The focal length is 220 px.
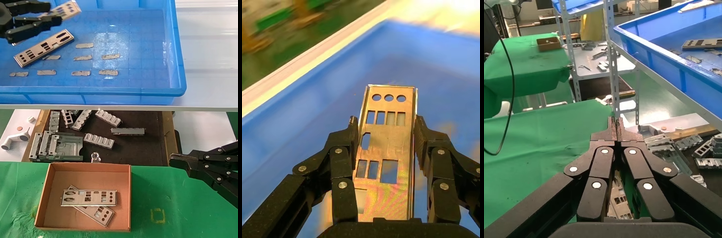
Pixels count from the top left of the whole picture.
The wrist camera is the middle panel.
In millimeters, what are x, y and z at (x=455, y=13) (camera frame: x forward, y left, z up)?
(537, -242, 271)

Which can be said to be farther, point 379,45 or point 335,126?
point 379,45

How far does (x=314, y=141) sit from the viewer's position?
0.347m

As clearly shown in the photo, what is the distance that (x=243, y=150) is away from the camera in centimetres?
31.5

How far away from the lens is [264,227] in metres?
0.078

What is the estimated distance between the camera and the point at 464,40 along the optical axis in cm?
33.9

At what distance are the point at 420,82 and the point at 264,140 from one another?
0.279 m

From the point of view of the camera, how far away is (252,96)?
1.432ft

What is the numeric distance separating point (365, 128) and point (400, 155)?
3.7cm

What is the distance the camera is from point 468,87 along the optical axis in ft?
1.169

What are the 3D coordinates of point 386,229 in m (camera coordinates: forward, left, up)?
(0.069, -0.008, -0.036)

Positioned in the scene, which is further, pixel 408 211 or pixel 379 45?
pixel 379 45

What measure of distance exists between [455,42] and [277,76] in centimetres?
36.4

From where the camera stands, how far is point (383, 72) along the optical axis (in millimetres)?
429

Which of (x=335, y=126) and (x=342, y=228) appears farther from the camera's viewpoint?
(x=335, y=126)

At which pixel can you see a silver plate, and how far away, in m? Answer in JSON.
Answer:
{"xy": [386, 148], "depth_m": 0.165}

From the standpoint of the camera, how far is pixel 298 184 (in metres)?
0.098

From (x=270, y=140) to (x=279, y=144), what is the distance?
0.015 meters
